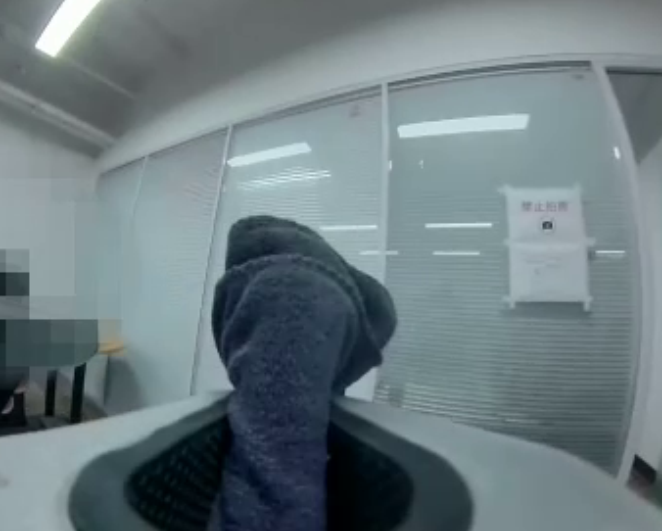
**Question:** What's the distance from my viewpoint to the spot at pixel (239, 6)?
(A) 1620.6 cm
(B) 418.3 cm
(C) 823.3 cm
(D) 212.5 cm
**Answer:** (D)

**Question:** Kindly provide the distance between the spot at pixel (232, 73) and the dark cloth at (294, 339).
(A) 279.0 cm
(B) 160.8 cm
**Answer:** (A)

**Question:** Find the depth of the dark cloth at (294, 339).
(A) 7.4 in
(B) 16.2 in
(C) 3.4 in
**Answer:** (C)

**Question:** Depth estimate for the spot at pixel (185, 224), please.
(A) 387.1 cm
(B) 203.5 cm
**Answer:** (B)

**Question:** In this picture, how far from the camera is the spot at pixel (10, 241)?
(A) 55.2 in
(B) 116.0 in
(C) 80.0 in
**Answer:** (C)

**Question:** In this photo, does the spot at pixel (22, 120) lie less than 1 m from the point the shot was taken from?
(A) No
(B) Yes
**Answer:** (A)

